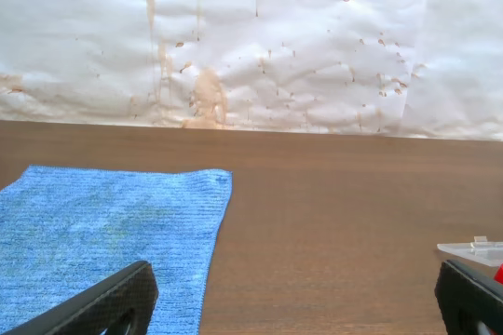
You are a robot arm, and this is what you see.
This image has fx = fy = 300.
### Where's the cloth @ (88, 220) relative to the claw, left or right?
left

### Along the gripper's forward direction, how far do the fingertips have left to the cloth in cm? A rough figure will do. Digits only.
21

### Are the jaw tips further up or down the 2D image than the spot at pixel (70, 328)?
up

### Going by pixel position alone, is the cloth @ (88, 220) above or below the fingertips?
above

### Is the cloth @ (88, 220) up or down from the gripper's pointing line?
down

